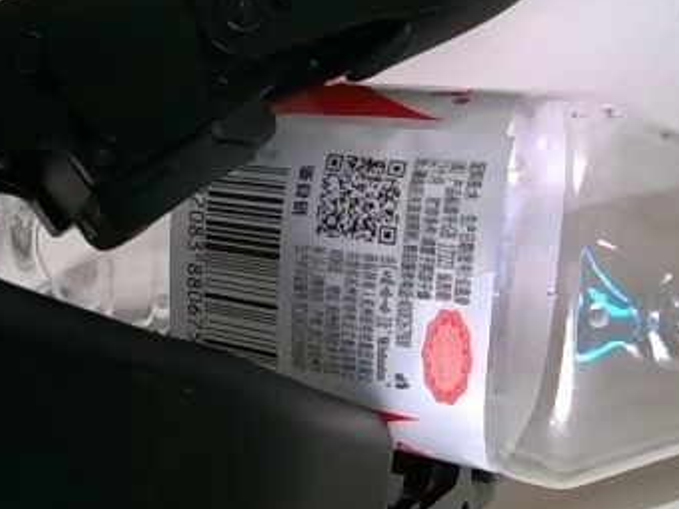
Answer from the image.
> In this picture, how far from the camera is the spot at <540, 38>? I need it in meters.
approx. 0.314 meters
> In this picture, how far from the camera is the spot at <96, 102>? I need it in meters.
approx. 0.075 meters
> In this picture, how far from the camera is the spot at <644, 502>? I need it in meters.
approx. 0.688 meters
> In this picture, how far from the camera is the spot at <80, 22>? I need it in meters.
approx. 0.075 meters
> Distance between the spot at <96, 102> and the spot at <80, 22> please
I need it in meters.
approx. 0.008 meters
